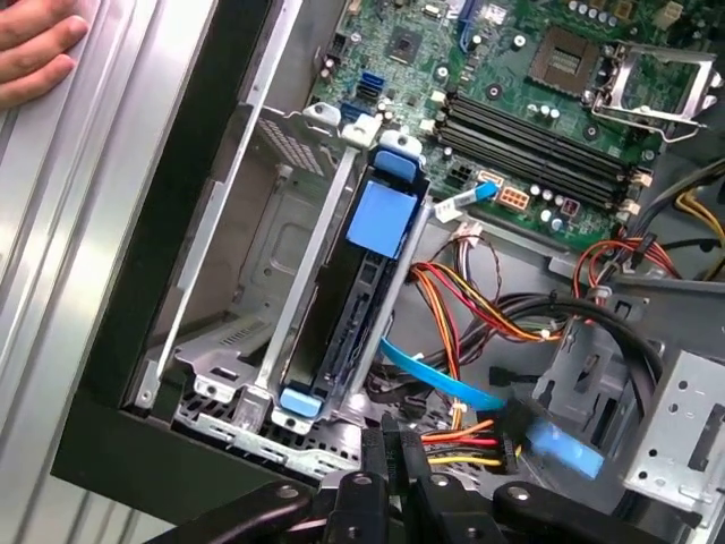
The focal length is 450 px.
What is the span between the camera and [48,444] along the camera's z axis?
35.3cm

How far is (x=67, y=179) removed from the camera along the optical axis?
1.122 feet

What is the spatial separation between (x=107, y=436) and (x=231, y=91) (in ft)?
0.46

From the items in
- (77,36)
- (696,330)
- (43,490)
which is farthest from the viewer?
(43,490)

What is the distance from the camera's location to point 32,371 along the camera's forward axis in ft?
1.15

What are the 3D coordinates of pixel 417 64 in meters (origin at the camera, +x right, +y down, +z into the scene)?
(0.039, -0.151, 0.315)

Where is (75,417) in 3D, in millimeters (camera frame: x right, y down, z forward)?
(-112, 54, 172)

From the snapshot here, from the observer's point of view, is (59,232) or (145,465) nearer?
(145,465)

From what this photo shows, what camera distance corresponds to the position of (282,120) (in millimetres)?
190

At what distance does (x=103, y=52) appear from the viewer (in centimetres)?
33.7

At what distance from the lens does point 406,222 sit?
0.601ft

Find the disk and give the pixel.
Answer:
(352, 319)

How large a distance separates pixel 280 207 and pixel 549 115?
204 millimetres

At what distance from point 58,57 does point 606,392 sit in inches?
18.74

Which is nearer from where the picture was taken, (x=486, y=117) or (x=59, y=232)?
(x=486, y=117)

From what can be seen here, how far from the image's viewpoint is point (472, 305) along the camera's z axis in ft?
0.89

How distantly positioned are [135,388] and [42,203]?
251mm

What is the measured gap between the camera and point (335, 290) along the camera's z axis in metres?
0.19
